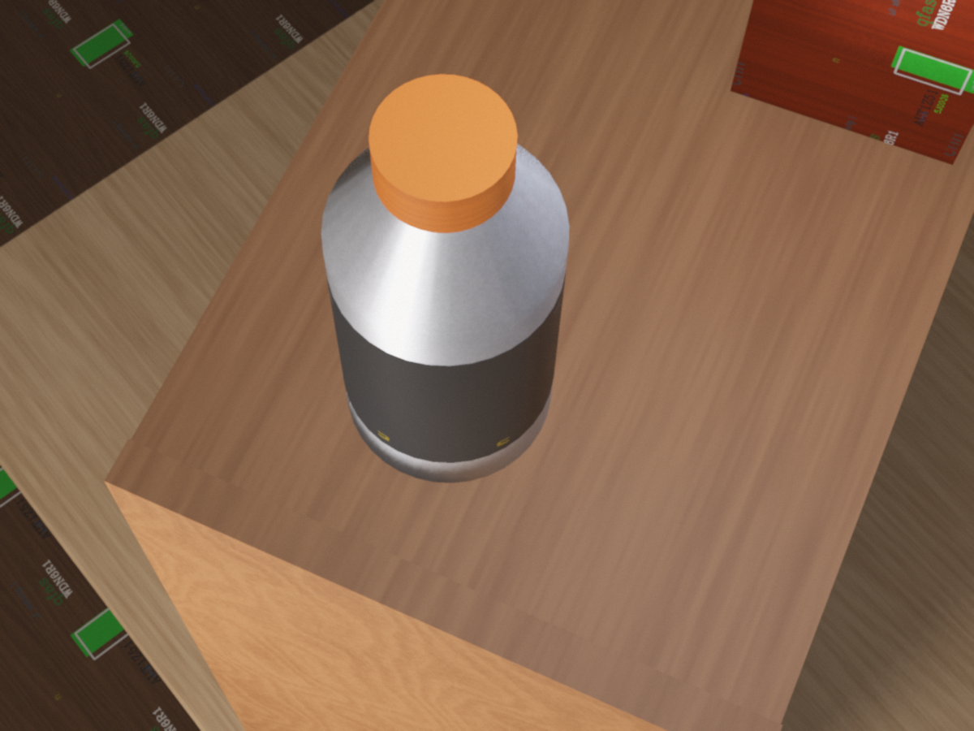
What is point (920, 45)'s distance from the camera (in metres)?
0.444

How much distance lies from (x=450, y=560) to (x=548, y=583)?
26 millimetres

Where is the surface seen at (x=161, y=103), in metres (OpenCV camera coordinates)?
(-0.443, -0.356, 2.287)

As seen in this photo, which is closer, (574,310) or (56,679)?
(574,310)

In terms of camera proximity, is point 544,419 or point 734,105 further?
point 734,105

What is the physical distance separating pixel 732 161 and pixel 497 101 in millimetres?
157

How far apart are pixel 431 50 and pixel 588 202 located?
69 millimetres

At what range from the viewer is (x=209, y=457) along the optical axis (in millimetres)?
446

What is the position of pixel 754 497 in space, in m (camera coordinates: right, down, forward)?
(0.070, 0.035, 0.443)

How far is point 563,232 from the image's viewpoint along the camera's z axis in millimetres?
372

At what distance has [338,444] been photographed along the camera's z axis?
44.8 centimetres

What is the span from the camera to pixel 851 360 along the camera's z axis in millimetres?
460

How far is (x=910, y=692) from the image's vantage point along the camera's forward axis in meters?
1.019

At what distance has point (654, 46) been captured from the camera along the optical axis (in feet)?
1.644

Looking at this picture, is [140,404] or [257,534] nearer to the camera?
[257,534]

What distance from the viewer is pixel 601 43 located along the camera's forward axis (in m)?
0.501

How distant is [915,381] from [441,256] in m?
0.807
